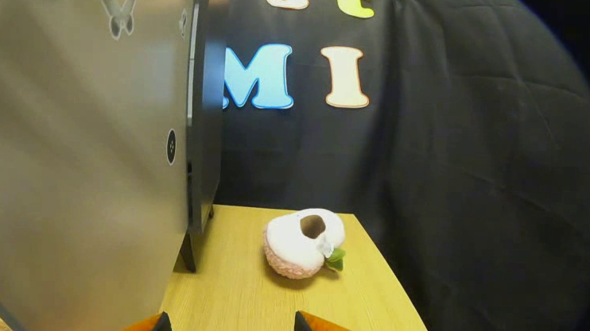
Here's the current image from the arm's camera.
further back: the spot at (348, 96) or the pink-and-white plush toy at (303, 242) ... The spot at (348, 96).
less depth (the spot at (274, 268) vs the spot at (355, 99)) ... The spot at (274, 268).
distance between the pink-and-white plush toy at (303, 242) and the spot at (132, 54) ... 0.413 m.
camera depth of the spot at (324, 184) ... 0.930 m.
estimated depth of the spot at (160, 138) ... 0.232 m.
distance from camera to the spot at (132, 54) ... 0.144 m.
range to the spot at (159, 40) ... 0.190 m.
